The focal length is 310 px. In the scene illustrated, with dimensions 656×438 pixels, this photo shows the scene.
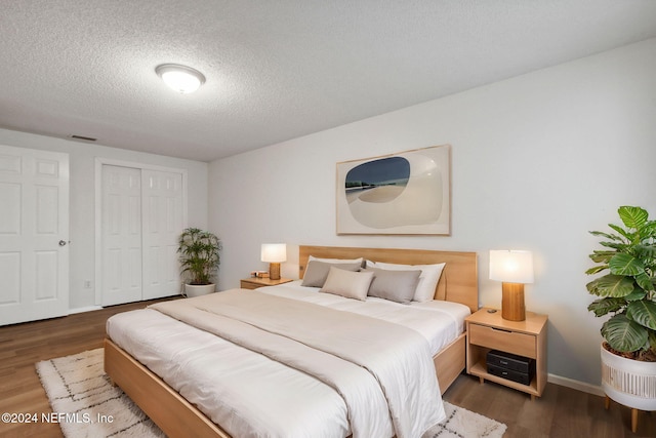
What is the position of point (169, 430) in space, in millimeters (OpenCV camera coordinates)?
(-850, 1134, 1672)

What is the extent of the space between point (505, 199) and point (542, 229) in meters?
0.37

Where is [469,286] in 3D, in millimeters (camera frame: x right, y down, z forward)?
(1280, 610, 2807)

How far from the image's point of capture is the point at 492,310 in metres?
2.65

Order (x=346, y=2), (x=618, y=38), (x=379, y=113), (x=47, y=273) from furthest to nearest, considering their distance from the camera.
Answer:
1. (x=47, y=273)
2. (x=379, y=113)
3. (x=618, y=38)
4. (x=346, y=2)

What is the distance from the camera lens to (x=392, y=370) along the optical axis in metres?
1.63

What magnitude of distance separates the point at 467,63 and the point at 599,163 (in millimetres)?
1230

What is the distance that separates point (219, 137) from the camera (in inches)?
172

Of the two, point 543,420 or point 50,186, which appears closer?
point 543,420

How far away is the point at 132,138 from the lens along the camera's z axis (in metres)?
4.40

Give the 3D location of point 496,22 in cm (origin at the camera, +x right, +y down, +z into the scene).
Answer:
(105, -123, 194)

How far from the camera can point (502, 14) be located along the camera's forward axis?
6.15ft

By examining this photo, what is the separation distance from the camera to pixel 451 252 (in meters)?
2.95

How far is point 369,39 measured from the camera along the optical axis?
2.10 meters

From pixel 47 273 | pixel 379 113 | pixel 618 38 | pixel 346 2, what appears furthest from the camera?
pixel 47 273

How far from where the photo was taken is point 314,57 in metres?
2.33

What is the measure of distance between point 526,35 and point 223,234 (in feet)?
16.5

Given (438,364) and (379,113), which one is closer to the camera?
(438,364)

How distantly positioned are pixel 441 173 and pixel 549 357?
5.85ft

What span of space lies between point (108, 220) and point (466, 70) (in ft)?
17.2

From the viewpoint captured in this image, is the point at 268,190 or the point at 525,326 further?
the point at 268,190

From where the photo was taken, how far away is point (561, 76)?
246 cm

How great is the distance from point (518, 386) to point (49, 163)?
5.81 meters
